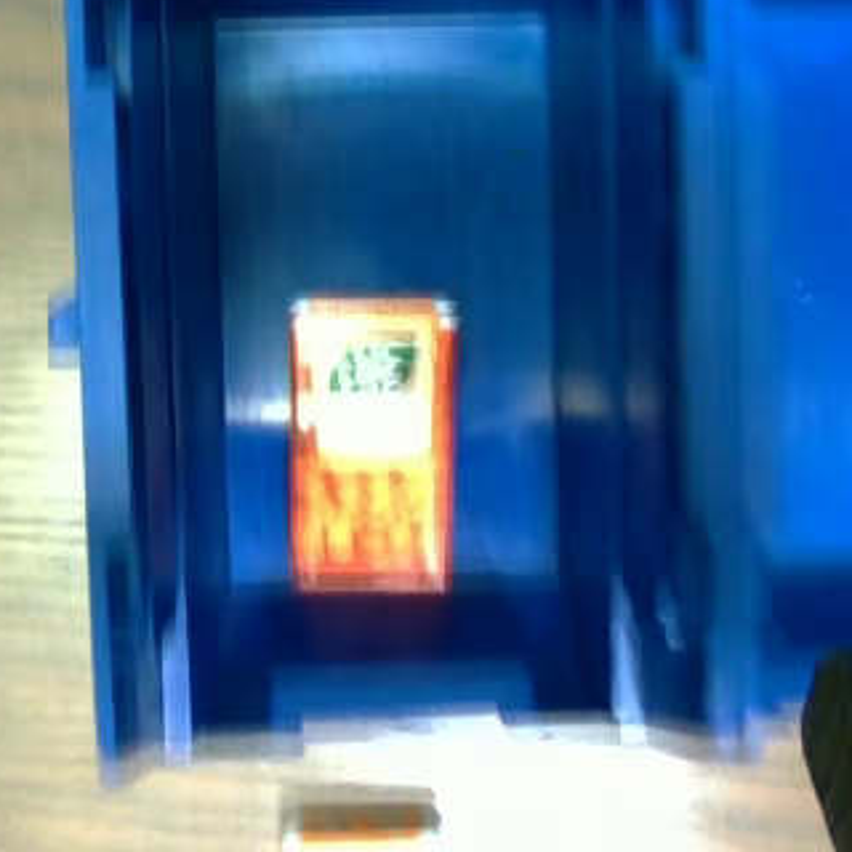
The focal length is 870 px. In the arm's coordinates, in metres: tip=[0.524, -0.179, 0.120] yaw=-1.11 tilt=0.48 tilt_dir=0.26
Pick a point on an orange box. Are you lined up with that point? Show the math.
Orange box: pixel (368, 443)
Going straight down, the gripper lands at: (355, 558)
Offset right in the picture ≈ 0.003 m
Offset up in the picture ≈ 0.023 m
Picture right, in the arm's axes = (cos(yaw), sin(yaw)) = (cos(-1.11), sin(-1.11)) = (0.445, -0.896)
Picture up, in the arm's axes = (-sin(yaw), cos(yaw)) = (0.896, 0.445)
Move = offset right × picture right + offset up × picture up = 0.003 × (0.445, -0.896) + 0.023 × (0.896, 0.445) = (0.022, 0.008) m
New position = tip + move = (0.524, -0.179) + (0.022, 0.008) = (0.546, -0.171) m
Distance to move = √(0.022² + 0.008²) = 0.023 m
Lined up (within 0.02 m)? 0.023 ≥ 0.02, so no
